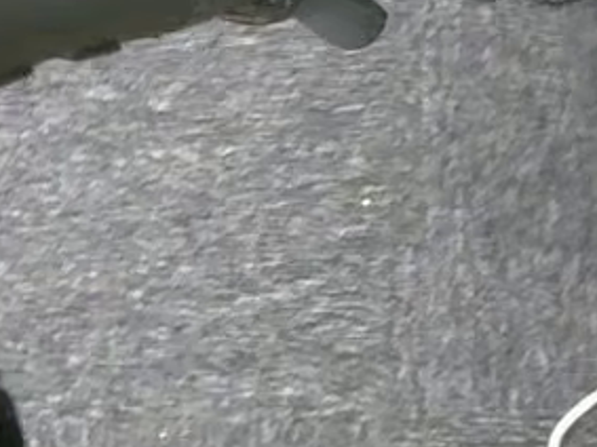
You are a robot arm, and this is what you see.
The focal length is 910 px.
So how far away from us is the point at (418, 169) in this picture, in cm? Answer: roughly 82 cm
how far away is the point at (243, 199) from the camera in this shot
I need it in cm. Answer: roughly 87 cm
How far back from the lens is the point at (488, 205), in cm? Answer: roughly 78 cm
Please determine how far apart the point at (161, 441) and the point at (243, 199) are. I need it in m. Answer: roughly 0.23 m
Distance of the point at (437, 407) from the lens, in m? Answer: roughly 0.75 m
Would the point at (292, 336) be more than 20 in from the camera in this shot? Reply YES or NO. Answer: YES
